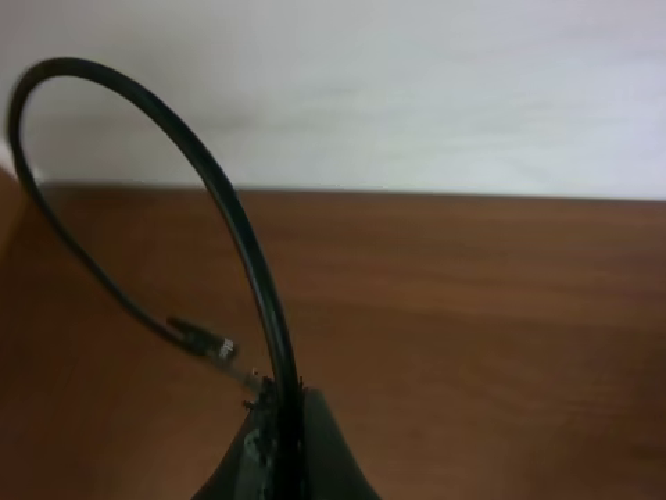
The distance from the camera to the spot at (652,142) is 45.4 cm.
The distance between the lens and the spot at (77,406) is 51.4 cm.
Seen from the camera, the spot at (203,300) lies at a depth of 55.5 cm.
The distance from the camera to the spot at (561,238) exceeds that to the spot at (504,436) by 8.5 cm.
Going straight from the spot at (561,238) to the spot at (203,300) covers 42.8 cm.
The distance between the camera and the spot at (157,393) comes out to 50.7 cm.
